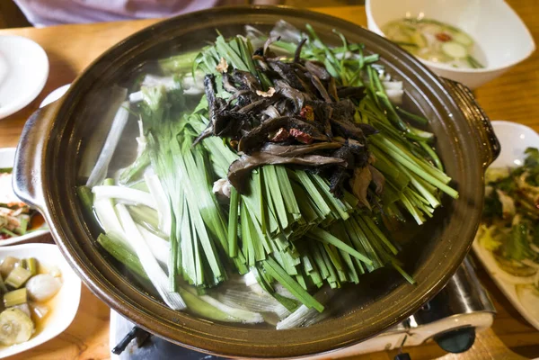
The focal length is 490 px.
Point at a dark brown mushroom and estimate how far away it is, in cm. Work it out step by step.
Position in the image: (267, 158)
Edge pixels: (228, 171), (343, 160)
Span in the image = sqrt((343 - 228)^2 + (171 - 160)^2) = 116 px
Actual span: about 8.1 cm
Distance from the camera = focal length * actual span / span in the image = 490 * 8.1 / 116 = 34.2 cm
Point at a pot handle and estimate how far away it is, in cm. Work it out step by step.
Position in the image: (32, 157)
Edge pixels: (25, 202), (41, 108)
Span in the image = sqrt((41 - 25)^2 + (202 - 108)^2) = 95 px
Actual span: about 7.0 cm
Distance from the camera = focal length * actual span / span in the image = 490 * 7.0 / 95 = 36.1 cm
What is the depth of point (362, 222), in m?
0.362
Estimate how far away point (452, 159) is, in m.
0.424
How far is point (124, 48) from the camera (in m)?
0.433
